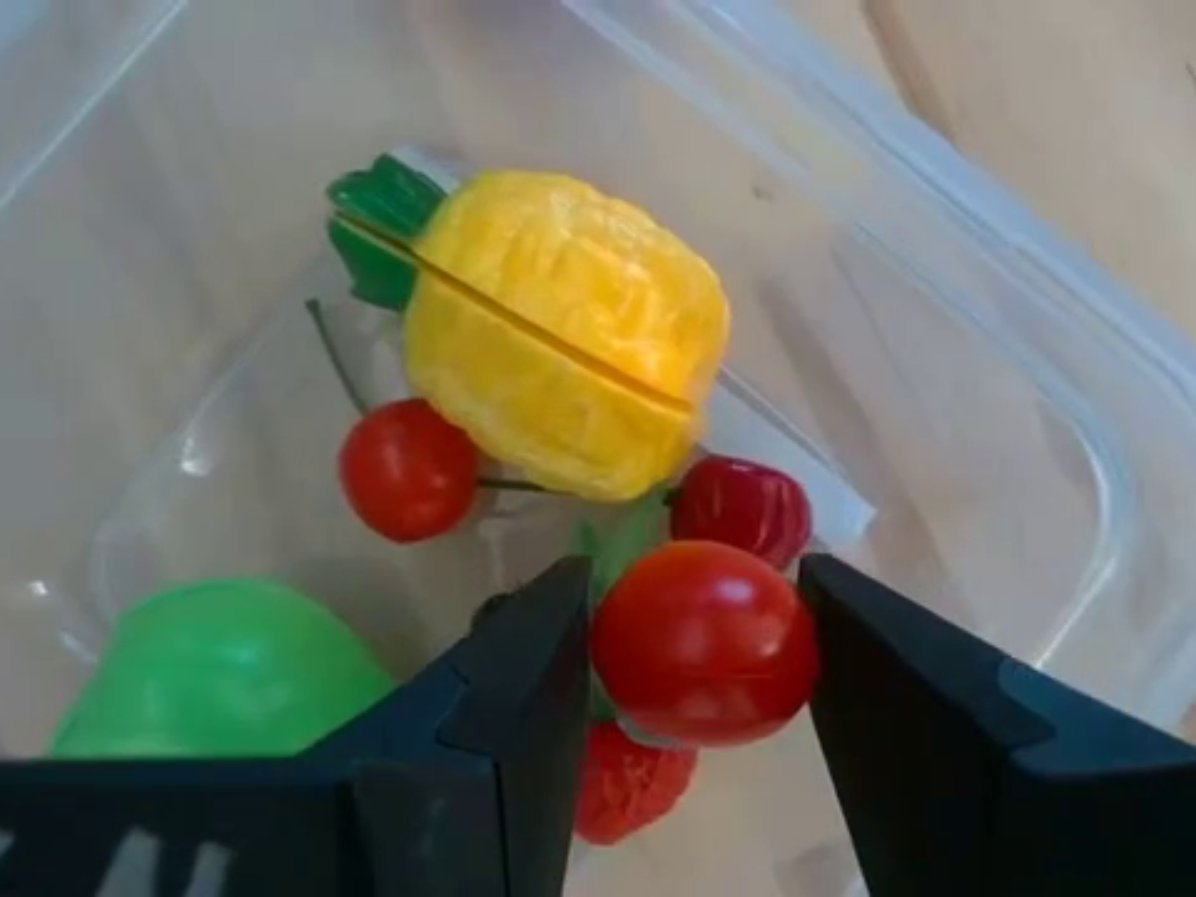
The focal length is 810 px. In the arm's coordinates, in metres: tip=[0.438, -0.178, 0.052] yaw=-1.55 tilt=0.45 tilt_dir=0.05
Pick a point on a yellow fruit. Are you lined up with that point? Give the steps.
Yellow fruit: at (561, 325)
Spot straight below the gripper: (696, 590)
Gap right in the image ~ -0.019 m
Gap up in the image ~ 0.038 m
Image right, in the arm's axes = (cos(yaw), sin(yaw)) = (cos(-1.55), sin(-1.55)) = (0.021, -1.000)
Image up, in the arm's axes = (-sin(yaw), cos(yaw)) = (1.000, 0.021)
Move = gap right * image right + gap up * image up = -0.019 * (0.021, -1.000) + 0.038 * (1.000, 0.021) = (0.038, 0.020) m
New position = tip + move = (0.438, -0.178) + (0.038, 0.020) = (0.476, -0.158) m
Distance to move = sqrt(0.038**2 + 0.020**2) = 0.043 m
Lined up (within 0.02 m)? 0.043 >= 0.02, so no
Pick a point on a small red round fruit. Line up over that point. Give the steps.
Small red round fruit: at (706, 641)
Spot straight below the gripper: (696, 590)
Gap right in the image ~ -0.001 m
Gap up in the image ~ -0.004 m
Image right, in the arm's axes = (cos(yaw), sin(yaw)) = (cos(-1.55), sin(-1.55)) = (0.021, -1.000)
Image up, in the arm's axes = (-sin(yaw), cos(yaw)) = (1.000, 0.021)
Move = gap right * image right + gap up * image up = -0.001 * (0.021, -1.000) + (-0.004) * (1.000, 0.021) = (-0.004, 0.001) m
New position = tip + move = (0.438, -0.178) + (-0.004, 0.001) = (0.434, -0.177) m
Distance to move = sqrt((-0.004)**2 + 0.001**2) = 0.004 m
Lined up to begin with (within 0.02 m)? 0.004 < 0.02, so yes
